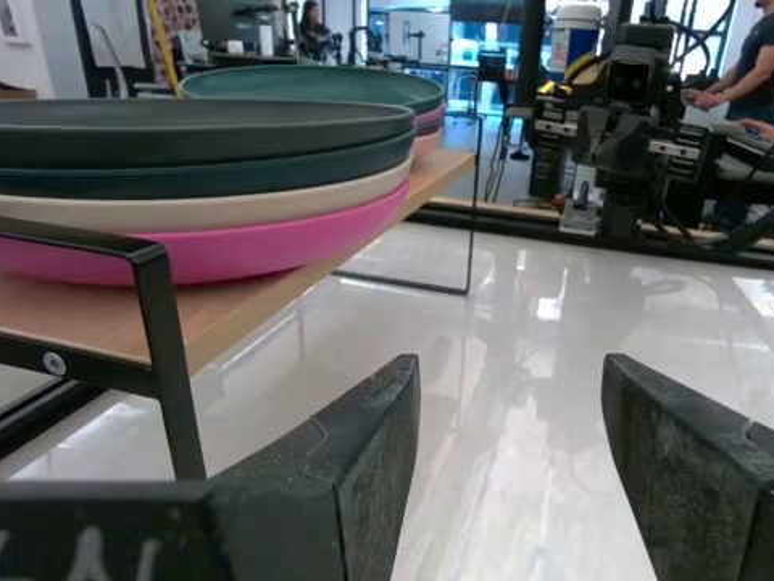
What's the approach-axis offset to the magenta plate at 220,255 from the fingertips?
Looks like 3.0in.

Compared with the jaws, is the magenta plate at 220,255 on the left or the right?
Left for the magenta plate at 220,255.

